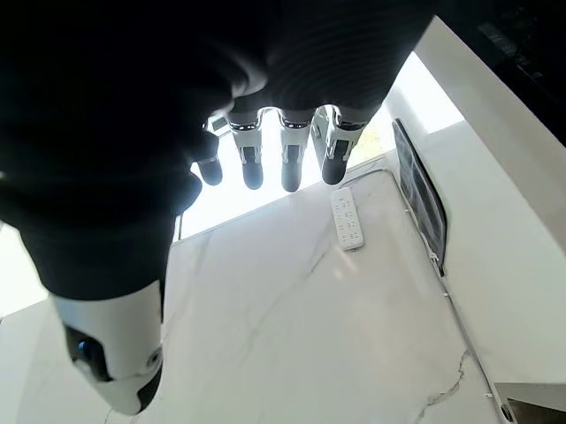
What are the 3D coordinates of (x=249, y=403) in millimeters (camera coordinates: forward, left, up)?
(789, 53, -499)

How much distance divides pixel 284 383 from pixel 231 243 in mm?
507

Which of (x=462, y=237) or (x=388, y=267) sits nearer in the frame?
(x=462, y=237)

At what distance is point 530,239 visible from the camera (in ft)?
0.686

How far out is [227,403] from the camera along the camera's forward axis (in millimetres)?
818

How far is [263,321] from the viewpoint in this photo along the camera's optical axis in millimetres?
870

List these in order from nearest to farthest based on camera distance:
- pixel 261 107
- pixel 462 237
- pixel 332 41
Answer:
1. pixel 332 41
2. pixel 261 107
3. pixel 462 237

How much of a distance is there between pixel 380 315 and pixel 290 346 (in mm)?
267

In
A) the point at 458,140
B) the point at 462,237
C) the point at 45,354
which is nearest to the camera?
the point at 458,140

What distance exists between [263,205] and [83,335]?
100.1 centimetres

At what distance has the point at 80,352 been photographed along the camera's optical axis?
65 millimetres

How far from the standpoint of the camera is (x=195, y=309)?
1.011 metres

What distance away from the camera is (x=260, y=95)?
0.091m

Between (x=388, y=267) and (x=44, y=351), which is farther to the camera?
(x=44, y=351)

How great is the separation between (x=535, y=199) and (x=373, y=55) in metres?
0.212

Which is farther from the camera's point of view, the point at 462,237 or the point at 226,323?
the point at 226,323

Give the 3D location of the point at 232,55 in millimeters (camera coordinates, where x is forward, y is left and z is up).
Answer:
(64, 8, 40)

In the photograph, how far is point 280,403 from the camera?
752mm

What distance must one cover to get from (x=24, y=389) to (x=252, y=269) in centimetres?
104.9

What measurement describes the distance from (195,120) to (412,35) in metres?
0.058

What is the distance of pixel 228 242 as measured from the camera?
1.067 meters

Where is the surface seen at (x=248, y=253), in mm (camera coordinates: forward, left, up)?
(1003, 75, -94)

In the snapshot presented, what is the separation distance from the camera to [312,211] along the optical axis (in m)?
0.946
